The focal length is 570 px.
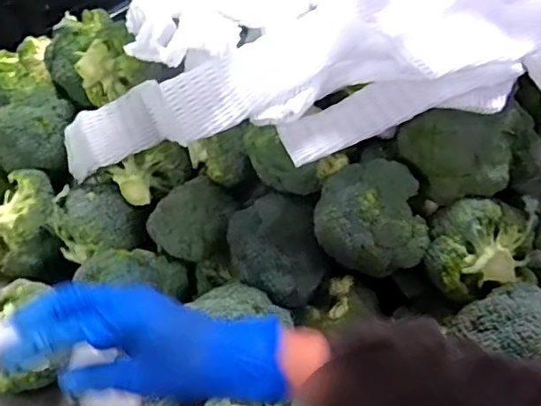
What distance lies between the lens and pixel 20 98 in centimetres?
73.6

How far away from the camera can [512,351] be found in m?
0.515

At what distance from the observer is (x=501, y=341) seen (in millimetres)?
525

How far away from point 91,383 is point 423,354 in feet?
0.719

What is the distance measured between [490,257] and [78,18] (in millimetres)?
822

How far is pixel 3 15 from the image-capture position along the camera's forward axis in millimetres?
1277

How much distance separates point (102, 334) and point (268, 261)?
26.7 centimetres

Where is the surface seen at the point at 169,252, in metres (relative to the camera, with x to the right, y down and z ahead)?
(-0.121, 0.059, 0.679)

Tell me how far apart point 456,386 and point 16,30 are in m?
1.240

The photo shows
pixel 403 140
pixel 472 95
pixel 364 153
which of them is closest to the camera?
pixel 472 95

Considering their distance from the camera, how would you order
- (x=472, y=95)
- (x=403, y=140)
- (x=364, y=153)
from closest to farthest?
(x=472, y=95) → (x=403, y=140) → (x=364, y=153)

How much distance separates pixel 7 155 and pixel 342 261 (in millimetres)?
454

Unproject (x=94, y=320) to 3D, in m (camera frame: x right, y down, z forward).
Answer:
(-0.114, 0.076, 0.370)

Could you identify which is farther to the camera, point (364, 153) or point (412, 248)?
point (364, 153)

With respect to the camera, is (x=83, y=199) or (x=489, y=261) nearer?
(x=489, y=261)

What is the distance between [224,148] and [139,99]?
11.4 cm

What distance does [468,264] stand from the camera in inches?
22.42

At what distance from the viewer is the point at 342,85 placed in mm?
584

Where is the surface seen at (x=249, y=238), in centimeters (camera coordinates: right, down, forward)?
(-2.2, 3.9, 62.0)

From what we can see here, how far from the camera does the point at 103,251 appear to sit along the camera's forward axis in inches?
26.15

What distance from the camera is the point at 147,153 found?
2.326ft

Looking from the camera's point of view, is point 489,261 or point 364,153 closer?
point 489,261

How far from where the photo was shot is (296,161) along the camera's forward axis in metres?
0.551
